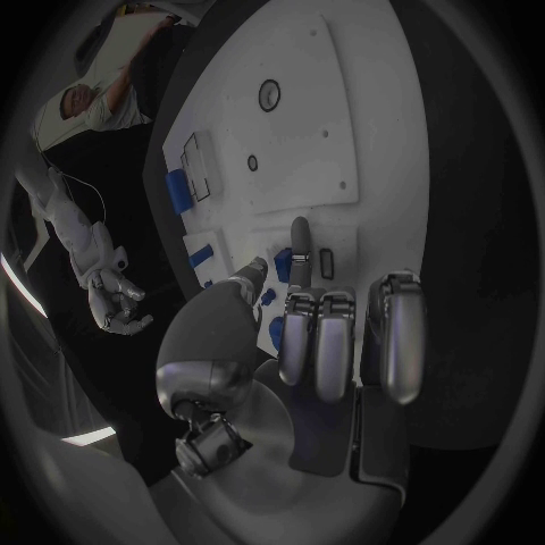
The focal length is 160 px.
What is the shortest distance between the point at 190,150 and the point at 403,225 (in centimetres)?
23.1

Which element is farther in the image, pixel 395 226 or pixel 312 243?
pixel 312 243

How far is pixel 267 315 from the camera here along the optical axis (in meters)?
0.239

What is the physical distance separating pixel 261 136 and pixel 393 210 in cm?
11.1

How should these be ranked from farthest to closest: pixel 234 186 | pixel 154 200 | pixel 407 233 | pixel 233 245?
1. pixel 154 200
2. pixel 233 245
3. pixel 234 186
4. pixel 407 233

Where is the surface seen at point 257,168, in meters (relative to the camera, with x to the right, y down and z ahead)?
(-0.016, -0.075, 0.126)

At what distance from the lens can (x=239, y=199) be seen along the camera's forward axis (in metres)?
0.169

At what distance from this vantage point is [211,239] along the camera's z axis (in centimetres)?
22.0

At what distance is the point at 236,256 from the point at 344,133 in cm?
18.0

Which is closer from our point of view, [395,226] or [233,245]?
[395,226]

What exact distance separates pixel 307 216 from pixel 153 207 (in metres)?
0.581

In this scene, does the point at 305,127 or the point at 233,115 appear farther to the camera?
the point at 233,115

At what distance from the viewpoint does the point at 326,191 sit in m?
0.101

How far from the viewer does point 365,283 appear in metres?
0.118

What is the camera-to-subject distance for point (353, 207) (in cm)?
10.1

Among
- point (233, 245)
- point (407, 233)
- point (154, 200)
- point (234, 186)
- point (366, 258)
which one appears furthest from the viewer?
point (154, 200)

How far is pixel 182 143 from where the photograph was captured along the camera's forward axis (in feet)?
0.627

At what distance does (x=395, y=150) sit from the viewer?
2.64 inches

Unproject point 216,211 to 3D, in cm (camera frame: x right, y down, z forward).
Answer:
(-8.3, -7.1, 20.6)

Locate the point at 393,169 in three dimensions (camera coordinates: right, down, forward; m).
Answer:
(0.076, -0.053, 0.073)

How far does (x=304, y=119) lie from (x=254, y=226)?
105 millimetres

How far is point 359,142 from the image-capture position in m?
0.079

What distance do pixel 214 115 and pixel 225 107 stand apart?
34 mm
